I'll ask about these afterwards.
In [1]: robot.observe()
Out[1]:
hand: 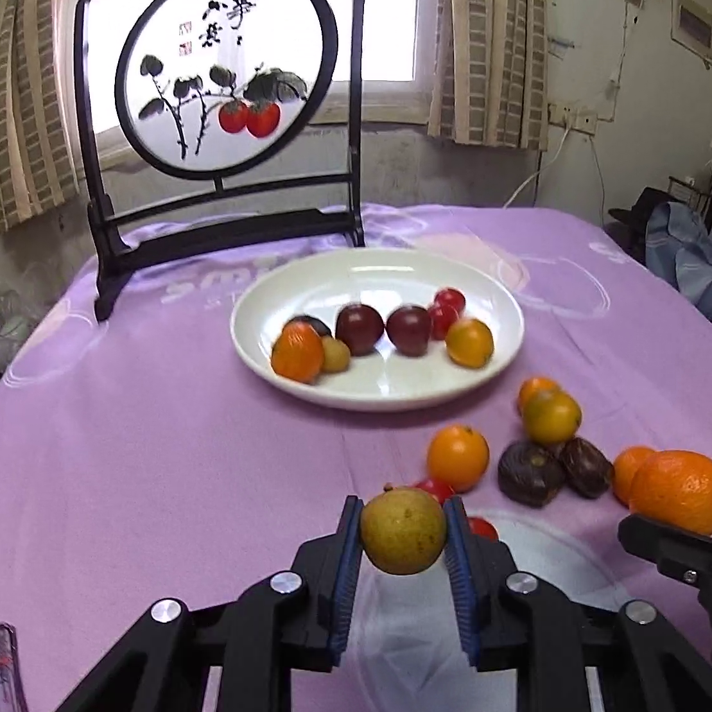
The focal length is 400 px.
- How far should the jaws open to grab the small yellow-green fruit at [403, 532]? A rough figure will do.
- 0.02 m
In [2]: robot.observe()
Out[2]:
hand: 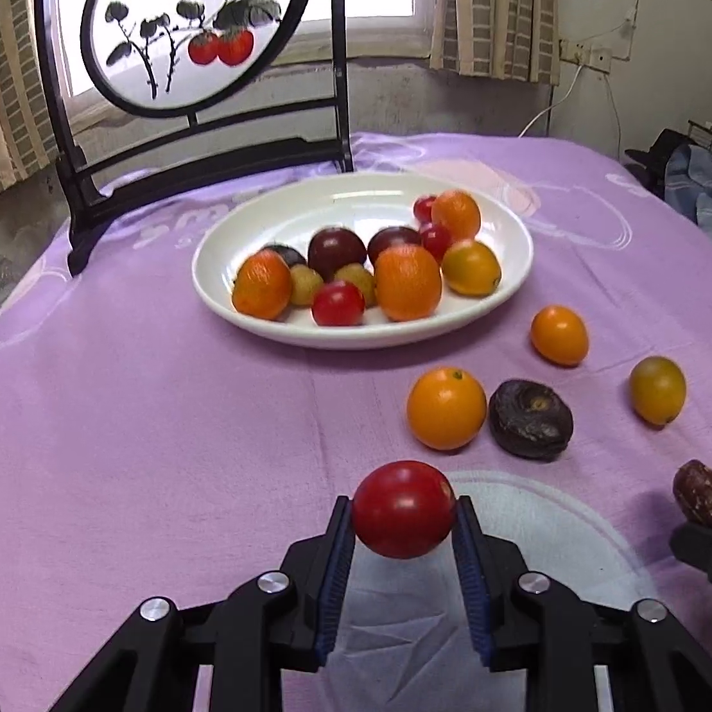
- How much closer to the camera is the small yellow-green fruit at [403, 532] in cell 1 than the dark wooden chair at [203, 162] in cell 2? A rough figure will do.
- 0.26 m
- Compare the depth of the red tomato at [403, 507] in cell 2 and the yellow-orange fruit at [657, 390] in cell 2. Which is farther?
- The yellow-orange fruit
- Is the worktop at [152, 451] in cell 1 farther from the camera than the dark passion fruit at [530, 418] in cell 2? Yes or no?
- Yes
